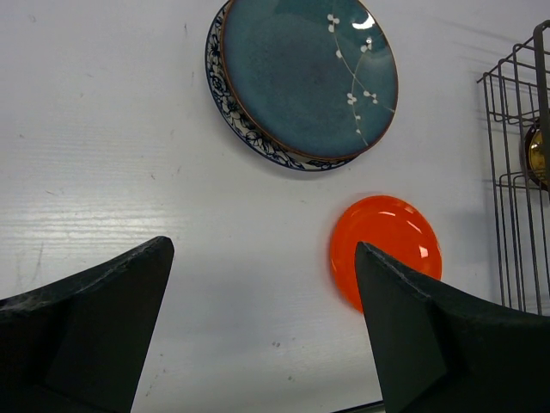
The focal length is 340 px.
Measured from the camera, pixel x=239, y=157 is 37.0 cm away.
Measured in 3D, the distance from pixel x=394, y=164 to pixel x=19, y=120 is 41.5 cm.
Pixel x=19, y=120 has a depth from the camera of 30.1 cm.
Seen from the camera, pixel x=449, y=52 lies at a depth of 50.7 cm.
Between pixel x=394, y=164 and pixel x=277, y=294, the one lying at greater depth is pixel x=394, y=164.
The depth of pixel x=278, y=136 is 33.1 cm.
